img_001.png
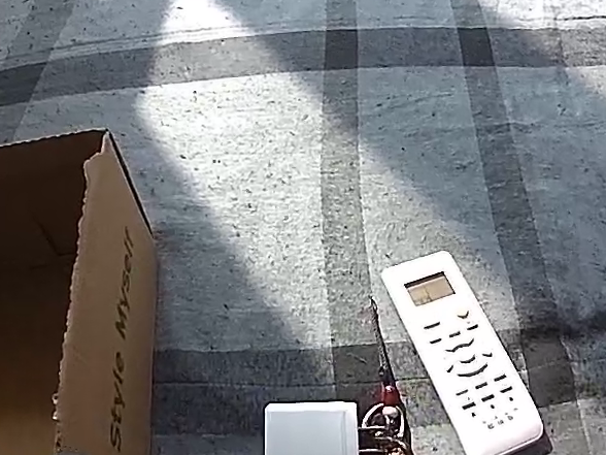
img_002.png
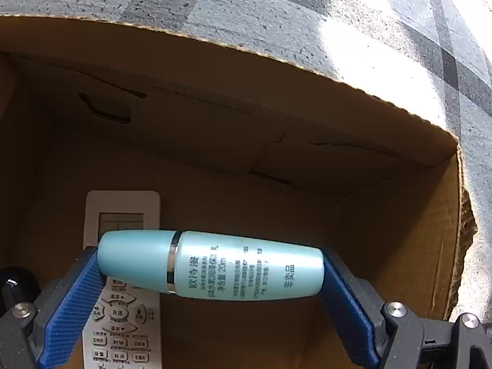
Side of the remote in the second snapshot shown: left.
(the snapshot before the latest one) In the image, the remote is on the right.
